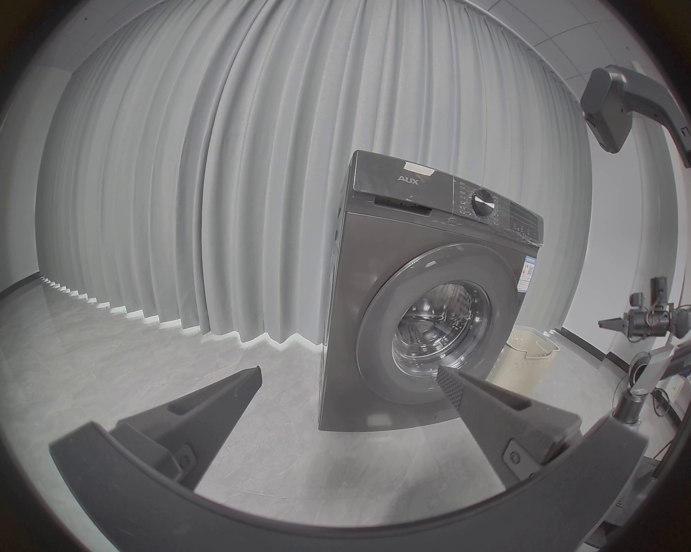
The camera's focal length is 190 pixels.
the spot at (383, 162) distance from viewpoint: 0.318m.
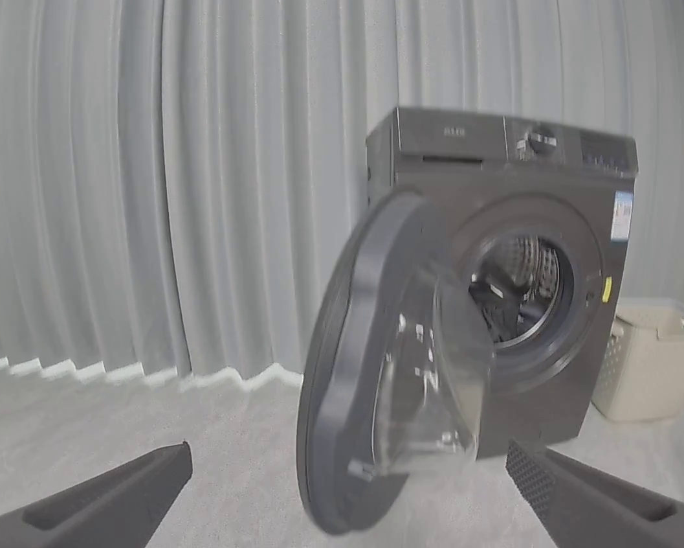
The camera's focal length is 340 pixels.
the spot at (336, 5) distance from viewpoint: 0.910m.
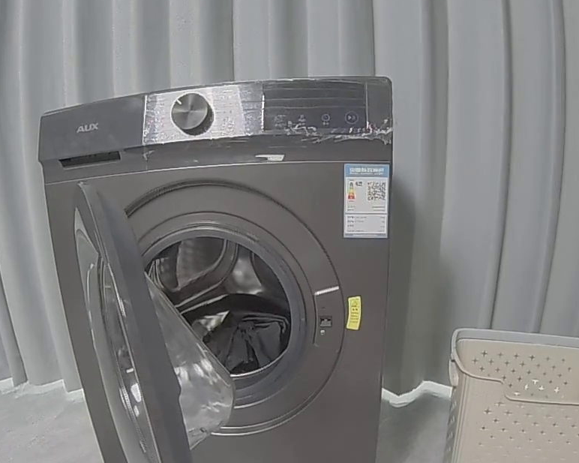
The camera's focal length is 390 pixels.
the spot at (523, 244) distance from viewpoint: 1.089m.
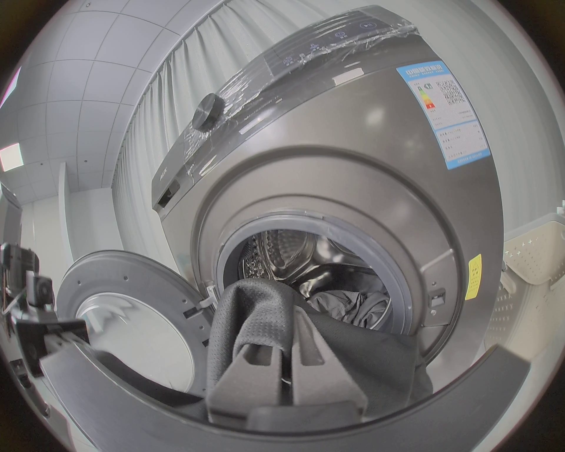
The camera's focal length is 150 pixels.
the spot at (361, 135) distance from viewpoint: 0.122m.
